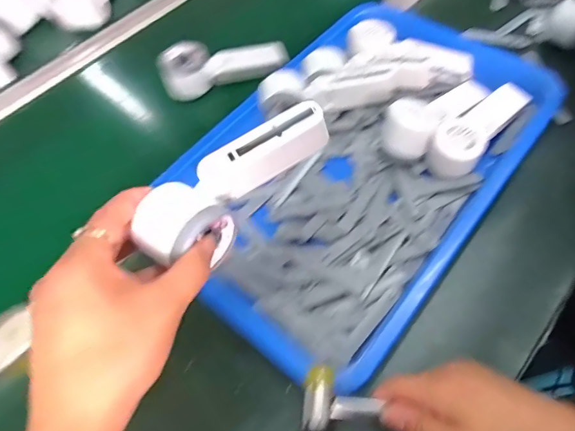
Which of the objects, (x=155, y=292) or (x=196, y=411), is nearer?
(x=155, y=292)

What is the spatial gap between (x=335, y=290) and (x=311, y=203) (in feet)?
0.372

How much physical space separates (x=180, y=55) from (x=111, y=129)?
0.158m

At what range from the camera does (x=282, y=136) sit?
30.2 centimetres

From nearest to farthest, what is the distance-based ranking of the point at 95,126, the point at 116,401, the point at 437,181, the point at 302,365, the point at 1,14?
the point at 116,401, the point at 302,365, the point at 437,181, the point at 95,126, the point at 1,14

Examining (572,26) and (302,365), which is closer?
(302,365)

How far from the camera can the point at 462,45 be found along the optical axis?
1.697ft

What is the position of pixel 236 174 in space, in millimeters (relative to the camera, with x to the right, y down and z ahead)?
(-36, -31, 313)

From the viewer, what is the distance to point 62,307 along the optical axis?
0.230 m

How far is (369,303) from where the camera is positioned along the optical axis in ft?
1.266

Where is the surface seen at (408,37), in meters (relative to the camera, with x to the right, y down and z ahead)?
(0.176, -0.256, 0.549)

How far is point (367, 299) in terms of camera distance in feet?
1.273

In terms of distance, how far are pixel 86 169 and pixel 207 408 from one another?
416 millimetres

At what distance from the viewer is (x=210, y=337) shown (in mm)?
390

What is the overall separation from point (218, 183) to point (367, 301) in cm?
18.6

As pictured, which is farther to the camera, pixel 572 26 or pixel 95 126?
pixel 95 126

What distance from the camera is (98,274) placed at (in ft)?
0.778

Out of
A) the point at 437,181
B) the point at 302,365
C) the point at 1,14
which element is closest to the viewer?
the point at 302,365

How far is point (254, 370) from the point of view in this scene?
0.389m

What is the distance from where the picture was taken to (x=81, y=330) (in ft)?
0.741

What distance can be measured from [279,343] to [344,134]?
26.8cm

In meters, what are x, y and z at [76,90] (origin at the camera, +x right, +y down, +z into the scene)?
(-0.291, -0.177, 0.619)

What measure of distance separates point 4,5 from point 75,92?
0.278 meters
